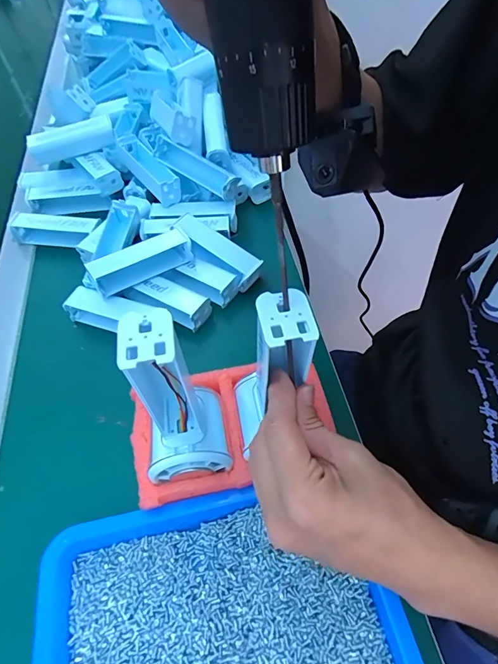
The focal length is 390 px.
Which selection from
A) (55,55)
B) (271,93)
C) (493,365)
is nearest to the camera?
(271,93)

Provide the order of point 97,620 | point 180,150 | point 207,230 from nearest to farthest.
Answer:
point 97,620 → point 207,230 → point 180,150

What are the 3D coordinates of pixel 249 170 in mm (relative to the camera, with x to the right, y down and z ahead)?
(1, -210, 524)

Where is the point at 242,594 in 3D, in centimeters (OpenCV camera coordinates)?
(-0.4, 17.1, 24.5)

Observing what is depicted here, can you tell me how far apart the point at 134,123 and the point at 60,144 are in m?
0.118

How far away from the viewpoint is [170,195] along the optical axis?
1.542 ft

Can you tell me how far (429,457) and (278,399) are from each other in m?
0.182

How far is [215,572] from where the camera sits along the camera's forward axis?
25.8cm

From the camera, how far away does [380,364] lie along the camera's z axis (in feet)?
1.445

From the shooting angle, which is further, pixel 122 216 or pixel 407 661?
pixel 122 216

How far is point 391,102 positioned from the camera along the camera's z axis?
0.283m

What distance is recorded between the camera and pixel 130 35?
2.088ft

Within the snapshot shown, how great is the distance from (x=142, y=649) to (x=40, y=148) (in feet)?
1.721

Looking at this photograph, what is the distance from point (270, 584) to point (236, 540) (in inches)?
1.43

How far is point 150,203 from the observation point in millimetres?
490

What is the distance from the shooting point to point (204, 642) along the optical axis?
23.3 cm

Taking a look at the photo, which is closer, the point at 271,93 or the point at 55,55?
the point at 271,93

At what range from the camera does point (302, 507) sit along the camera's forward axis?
0.169 metres

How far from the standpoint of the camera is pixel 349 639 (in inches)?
8.77

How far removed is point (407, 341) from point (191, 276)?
0.792 ft

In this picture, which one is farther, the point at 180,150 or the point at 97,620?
the point at 180,150

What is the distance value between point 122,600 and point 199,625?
5.3 cm

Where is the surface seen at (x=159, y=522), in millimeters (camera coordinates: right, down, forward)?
(-61, 131, 264)
